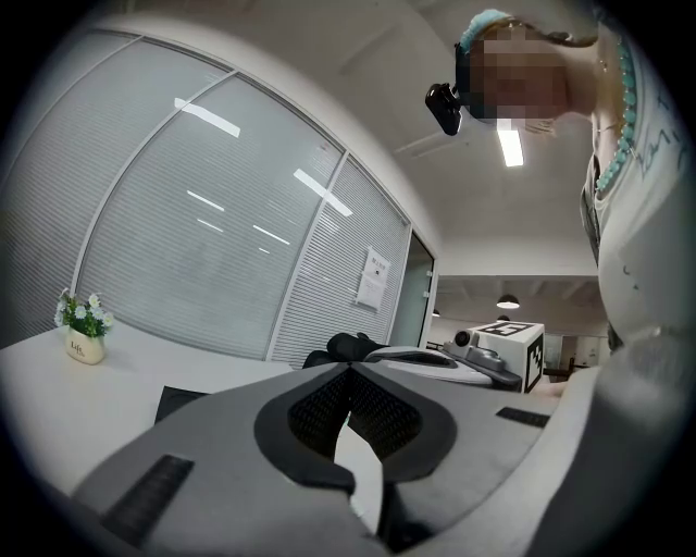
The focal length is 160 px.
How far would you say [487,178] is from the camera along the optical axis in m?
2.005

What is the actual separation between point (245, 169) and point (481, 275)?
302.1 centimetres

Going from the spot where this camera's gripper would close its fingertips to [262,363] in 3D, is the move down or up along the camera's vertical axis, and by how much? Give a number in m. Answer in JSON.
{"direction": "down", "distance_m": 0.399}

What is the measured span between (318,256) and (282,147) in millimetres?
787

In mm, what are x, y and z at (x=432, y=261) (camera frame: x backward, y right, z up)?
(-2522, 1375, 293)

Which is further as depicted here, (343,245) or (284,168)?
(343,245)

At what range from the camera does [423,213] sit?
2.168m

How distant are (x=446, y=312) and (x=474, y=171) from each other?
4.070 metres

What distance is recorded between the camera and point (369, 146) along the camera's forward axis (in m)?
1.445

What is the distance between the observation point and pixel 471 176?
6.979ft

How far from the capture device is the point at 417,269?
8.541 feet

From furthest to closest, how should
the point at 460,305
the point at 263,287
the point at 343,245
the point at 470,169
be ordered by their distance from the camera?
the point at 460,305 > the point at 470,169 > the point at 343,245 > the point at 263,287

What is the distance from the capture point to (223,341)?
69.9cm

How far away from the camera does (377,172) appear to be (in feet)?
4.984

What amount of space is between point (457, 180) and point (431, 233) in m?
1.188

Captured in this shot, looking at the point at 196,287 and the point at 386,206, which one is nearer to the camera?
the point at 196,287

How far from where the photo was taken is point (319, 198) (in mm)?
1078

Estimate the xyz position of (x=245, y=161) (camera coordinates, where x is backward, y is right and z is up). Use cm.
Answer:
(-73.9, -59.7, 68.4)

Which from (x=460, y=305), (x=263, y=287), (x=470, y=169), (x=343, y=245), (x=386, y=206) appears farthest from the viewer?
(x=460, y=305)

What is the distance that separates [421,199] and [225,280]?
2.504m

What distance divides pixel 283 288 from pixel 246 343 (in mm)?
369

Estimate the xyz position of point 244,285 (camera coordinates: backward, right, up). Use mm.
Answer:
(-781, -548, -32)

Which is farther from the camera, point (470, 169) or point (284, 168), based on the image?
point (470, 169)

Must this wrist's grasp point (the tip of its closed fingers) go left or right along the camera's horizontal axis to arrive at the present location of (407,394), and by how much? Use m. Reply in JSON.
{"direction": "right", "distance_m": 0.020}

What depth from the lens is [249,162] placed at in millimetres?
755

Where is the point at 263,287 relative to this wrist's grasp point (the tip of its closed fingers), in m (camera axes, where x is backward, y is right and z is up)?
(-0.739, -0.475, 0.008)

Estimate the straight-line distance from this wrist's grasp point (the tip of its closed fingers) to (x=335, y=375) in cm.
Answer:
2.3
